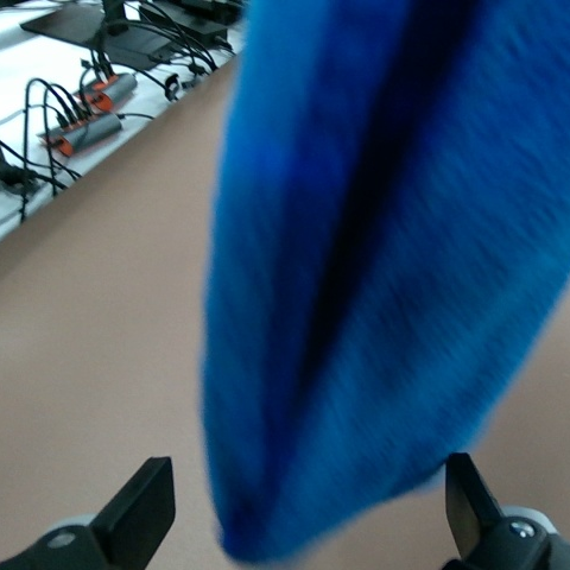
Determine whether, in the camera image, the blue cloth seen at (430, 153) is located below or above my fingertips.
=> above
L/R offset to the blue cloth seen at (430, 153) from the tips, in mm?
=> right by 29
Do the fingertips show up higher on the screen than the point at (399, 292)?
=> no
